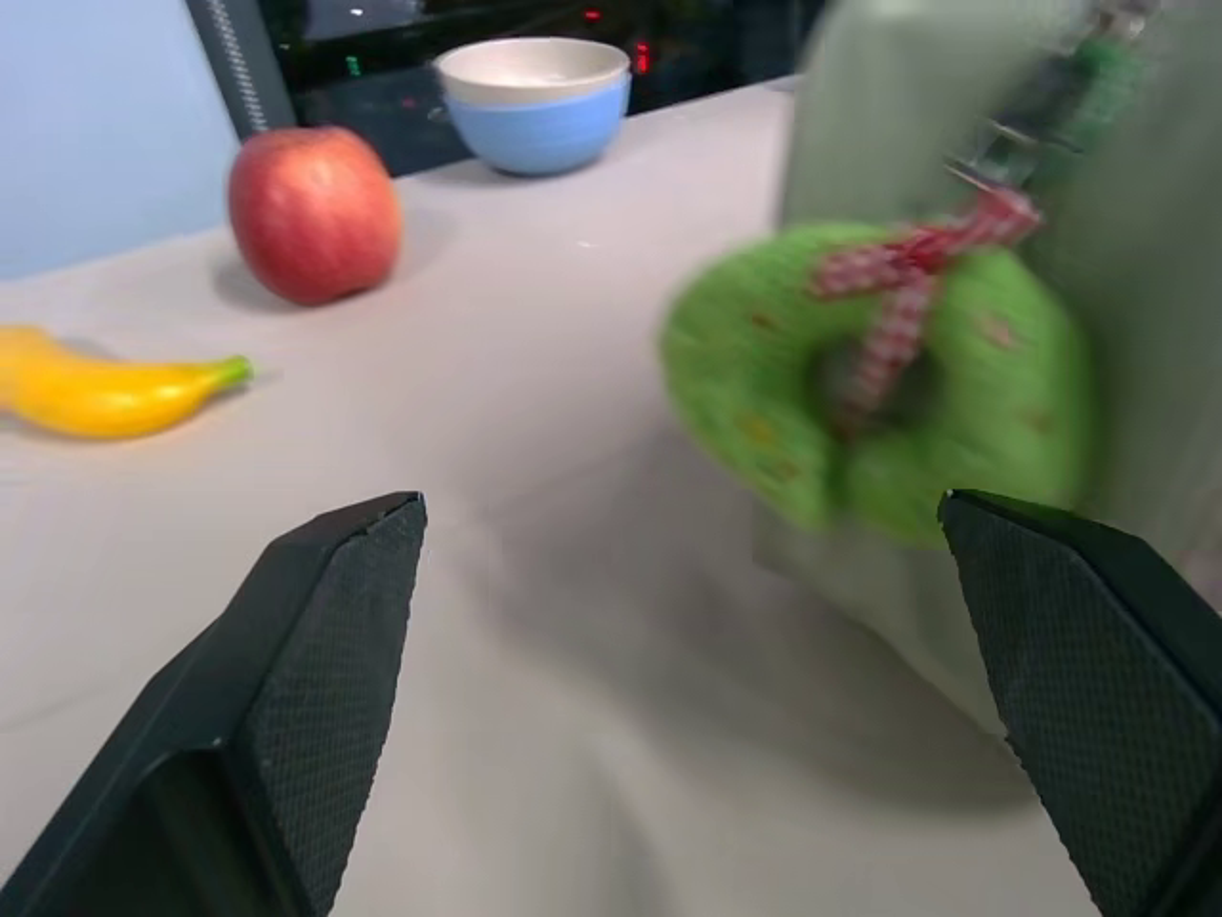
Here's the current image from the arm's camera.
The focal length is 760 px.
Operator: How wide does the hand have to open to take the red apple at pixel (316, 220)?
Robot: I'd put it at 8.4 centimeters.
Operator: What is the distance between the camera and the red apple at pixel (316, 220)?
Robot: Roughly 38.1 centimeters from the viewpoint.
